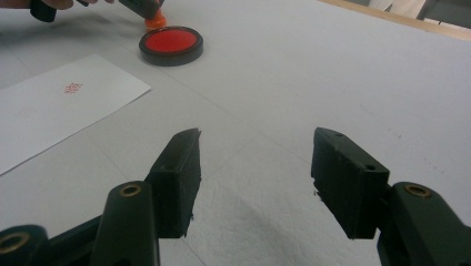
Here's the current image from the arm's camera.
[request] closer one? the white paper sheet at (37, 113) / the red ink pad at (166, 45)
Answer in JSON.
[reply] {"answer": "white paper sheet"}
